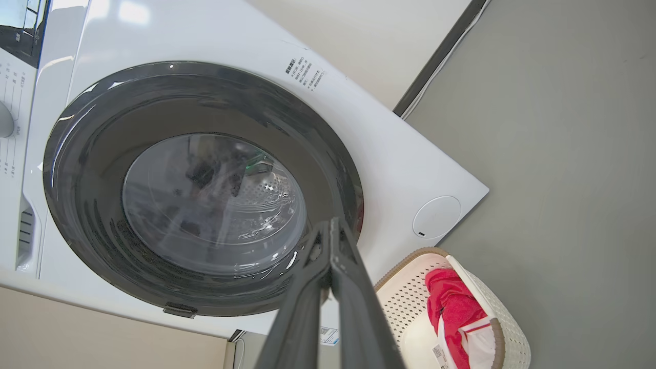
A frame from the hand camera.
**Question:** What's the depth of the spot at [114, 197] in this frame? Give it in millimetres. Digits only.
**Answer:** 398

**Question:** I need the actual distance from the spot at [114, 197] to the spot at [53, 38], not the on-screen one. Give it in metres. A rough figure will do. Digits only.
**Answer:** 0.23

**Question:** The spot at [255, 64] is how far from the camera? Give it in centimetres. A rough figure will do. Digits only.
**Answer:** 36

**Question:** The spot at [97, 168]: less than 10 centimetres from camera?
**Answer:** nope

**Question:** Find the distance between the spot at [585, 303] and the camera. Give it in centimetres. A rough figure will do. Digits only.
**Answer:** 35

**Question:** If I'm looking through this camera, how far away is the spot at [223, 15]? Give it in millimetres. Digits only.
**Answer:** 325

